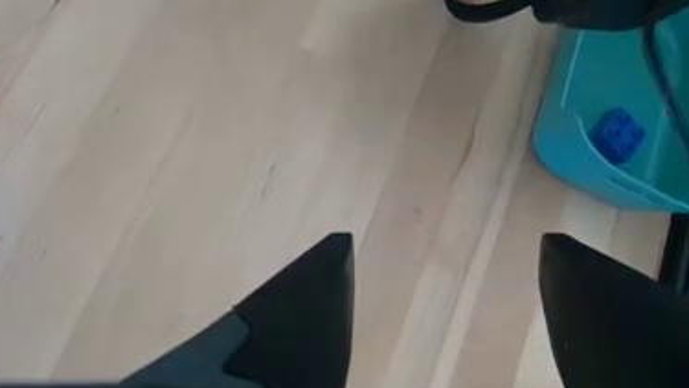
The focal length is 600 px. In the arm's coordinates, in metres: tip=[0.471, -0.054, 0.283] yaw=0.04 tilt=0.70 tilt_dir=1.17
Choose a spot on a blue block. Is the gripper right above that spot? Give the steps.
Blue block: at (618, 131)
Spot straight below the gripper: (238, 311)
Offset right in the picture ≈ 0.281 m
Offset up in the picture ≈ 0.141 m
Picture right, in the arm's axes = (cos(yaw), sin(yaw)) = (cos(0.04), sin(0.04)) = (0.999, 0.040)
Picture up, in the arm's axes = (-sin(yaw), cos(yaw)) = (-0.040, 0.999)
Move = offset right × picture right + offset up × picture up = 0.281 × (0.999, 0.040) + 0.141 × (-0.040, 0.999) = (0.275, 0.152) m
Goal = tip + move = (0.471, -0.054) + (0.275, 0.152) = (0.746, 0.098) m
Length of the move = √(0.275² + 0.152²) = 0.314 m
Lined up (within 0.02 m)? 0.314 ≥ 0.02, so no
